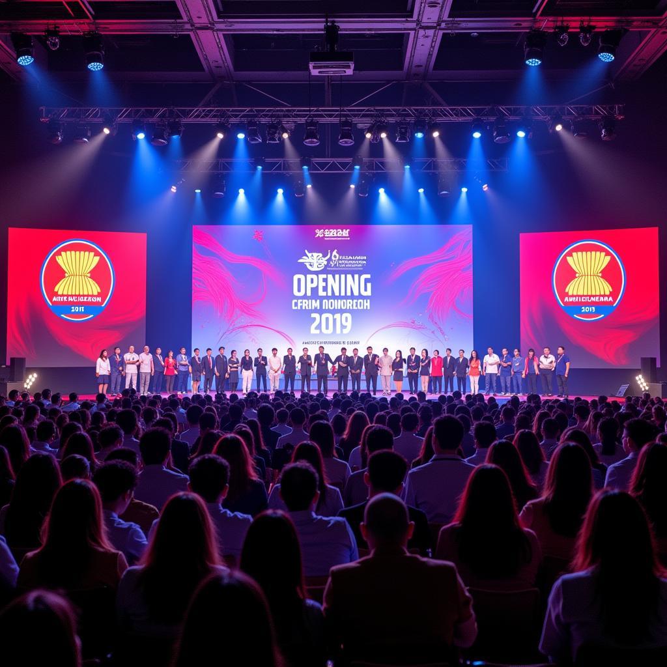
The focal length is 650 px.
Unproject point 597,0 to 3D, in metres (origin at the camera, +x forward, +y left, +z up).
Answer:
(12.64, -5.14, 6.47)

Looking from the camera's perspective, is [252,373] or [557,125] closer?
[557,125]

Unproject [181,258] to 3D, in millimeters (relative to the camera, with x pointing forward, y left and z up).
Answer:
(21062, 4935, 2441)

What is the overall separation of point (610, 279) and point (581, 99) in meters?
5.20

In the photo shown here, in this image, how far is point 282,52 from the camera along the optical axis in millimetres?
16969

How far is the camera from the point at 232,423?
8.07 meters

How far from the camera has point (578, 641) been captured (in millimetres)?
2129

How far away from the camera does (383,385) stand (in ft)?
68.2

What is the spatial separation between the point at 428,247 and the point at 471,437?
1471 centimetres

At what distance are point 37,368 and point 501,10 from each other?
15171 mm

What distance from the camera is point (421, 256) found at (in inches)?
837

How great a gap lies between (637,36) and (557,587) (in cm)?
1697

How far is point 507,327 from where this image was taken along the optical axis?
828 inches

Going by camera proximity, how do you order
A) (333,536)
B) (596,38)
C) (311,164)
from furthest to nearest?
(311,164) > (596,38) > (333,536)

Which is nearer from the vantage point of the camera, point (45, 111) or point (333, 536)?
point (333, 536)

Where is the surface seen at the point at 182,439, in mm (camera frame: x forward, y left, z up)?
(7320, 1700, -1201)

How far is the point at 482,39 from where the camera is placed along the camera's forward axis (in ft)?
54.9

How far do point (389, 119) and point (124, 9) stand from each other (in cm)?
690

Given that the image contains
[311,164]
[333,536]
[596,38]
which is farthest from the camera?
[311,164]

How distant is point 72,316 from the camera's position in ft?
63.4

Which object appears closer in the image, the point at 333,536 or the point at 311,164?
the point at 333,536

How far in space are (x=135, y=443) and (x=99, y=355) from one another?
44.7ft

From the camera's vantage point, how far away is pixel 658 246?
18.4 meters
